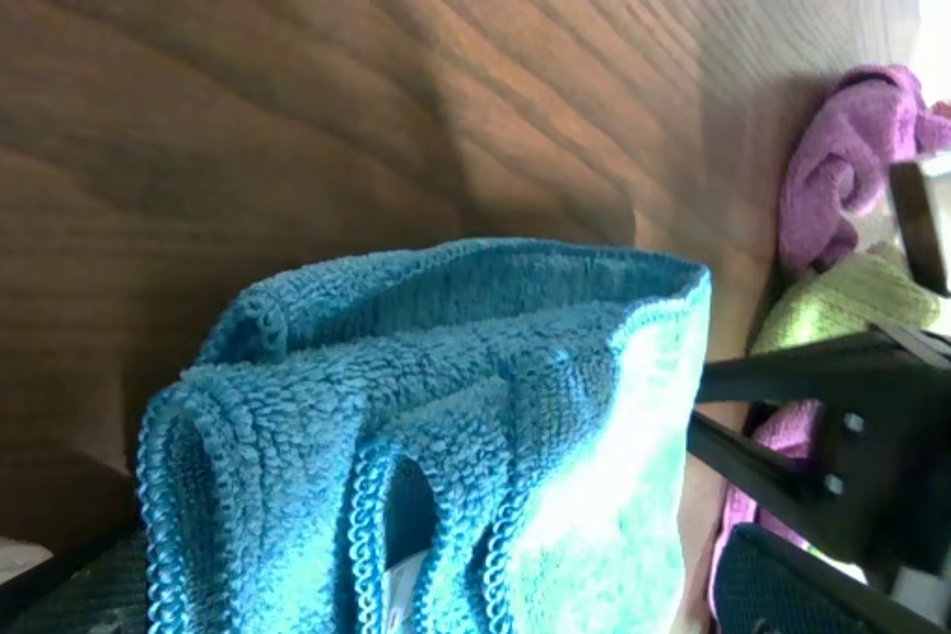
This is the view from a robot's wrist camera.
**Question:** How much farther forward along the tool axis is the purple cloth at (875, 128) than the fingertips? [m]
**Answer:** 0.30

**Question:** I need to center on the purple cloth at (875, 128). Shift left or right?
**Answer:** right

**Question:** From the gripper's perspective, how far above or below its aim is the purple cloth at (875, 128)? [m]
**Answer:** up by 0.03

